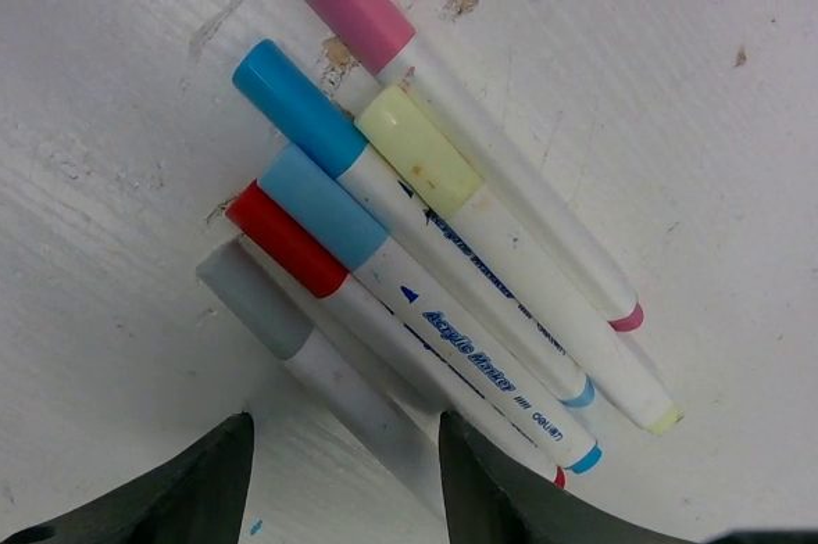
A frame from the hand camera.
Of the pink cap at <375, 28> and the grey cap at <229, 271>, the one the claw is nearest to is the grey cap.
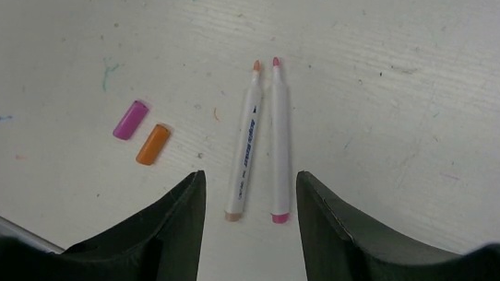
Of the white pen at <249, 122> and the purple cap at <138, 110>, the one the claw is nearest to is the white pen.
